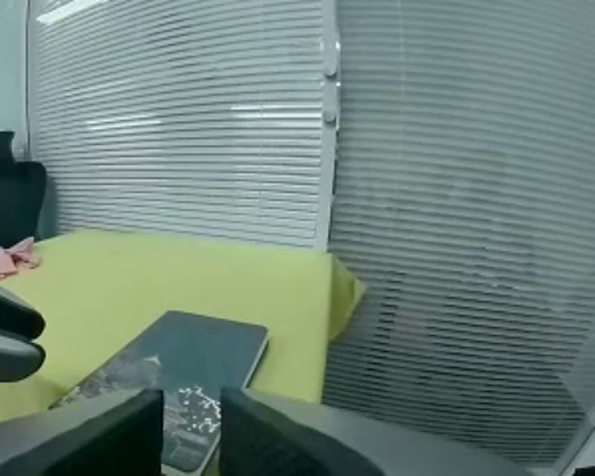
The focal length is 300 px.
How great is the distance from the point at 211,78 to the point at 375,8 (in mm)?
427

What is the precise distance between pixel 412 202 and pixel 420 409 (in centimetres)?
59.8

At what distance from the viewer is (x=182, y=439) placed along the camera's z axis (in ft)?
0.615

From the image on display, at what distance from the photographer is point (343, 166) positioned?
72.5 centimetres

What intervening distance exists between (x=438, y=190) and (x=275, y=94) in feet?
1.435

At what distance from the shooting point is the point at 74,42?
2.254 feet

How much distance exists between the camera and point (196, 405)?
22.1cm

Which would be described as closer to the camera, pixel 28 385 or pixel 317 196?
pixel 28 385

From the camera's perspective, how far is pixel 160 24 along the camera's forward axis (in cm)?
66.2

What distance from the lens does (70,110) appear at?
0.744 m

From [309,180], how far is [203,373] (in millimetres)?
551

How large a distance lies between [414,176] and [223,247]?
48.1 centimetres

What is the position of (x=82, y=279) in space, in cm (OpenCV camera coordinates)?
(-38.0, 7.8, 44.2)

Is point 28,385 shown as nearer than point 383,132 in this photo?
Yes

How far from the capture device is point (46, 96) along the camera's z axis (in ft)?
2.421

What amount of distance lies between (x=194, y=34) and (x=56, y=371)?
81.0 cm

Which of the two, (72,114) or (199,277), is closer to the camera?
(199,277)

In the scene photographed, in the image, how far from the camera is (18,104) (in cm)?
75.0

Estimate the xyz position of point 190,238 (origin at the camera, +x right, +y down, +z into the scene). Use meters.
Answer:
(-0.294, 0.000, 0.795)

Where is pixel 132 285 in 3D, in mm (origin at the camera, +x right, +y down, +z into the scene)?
(-275, 83, 450)

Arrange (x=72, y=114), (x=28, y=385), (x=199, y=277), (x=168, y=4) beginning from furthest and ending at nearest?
1. (x=72, y=114)
2. (x=168, y=4)
3. (x=199, y=277)
4. (x=28, y=385)

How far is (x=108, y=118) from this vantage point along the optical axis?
73.9 cm

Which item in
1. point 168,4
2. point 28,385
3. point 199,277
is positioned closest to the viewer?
point 28,385
